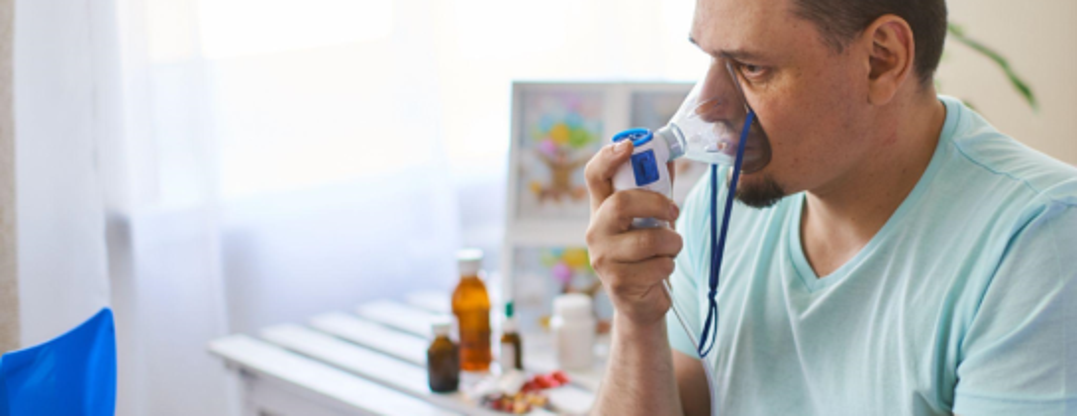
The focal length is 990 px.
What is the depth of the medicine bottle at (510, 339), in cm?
163.5
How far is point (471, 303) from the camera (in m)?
1.673
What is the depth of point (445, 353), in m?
1.553
